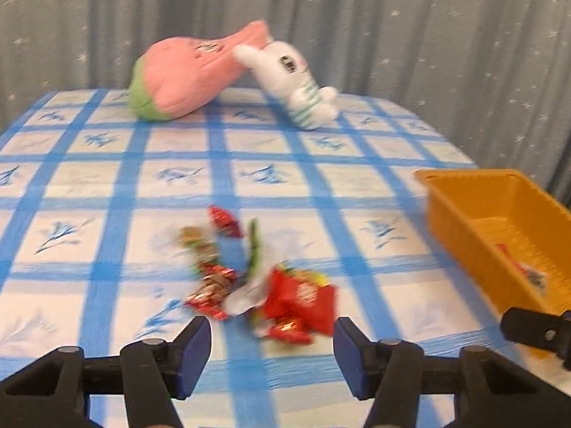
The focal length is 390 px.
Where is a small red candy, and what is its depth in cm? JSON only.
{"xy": [224, 222], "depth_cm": 37.3}
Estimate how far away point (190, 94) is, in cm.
53.7
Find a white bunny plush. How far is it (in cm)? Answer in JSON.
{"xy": [279, 68], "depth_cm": 54.1}
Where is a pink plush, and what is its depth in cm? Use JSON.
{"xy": [181, 72], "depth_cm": 52.6}
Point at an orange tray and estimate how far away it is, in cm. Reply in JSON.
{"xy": [478, 210], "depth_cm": 46.6}
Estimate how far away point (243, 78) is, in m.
0.767
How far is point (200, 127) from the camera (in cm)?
59.0
